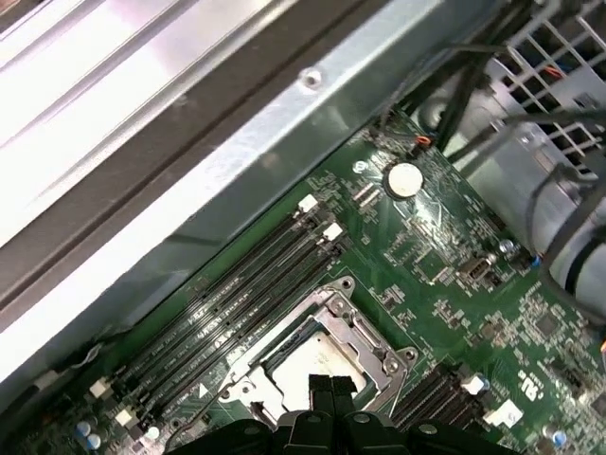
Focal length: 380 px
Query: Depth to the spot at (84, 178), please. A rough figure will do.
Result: about 7 centimetres
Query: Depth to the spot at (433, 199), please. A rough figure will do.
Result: about 23 centimetres
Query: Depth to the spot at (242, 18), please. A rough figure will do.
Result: about 25 centimetres
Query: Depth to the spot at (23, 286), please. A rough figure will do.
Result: about 7 centimetres
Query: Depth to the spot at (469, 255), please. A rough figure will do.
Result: about 22 centimetres
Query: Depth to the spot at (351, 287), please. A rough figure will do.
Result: about 22 centimetres
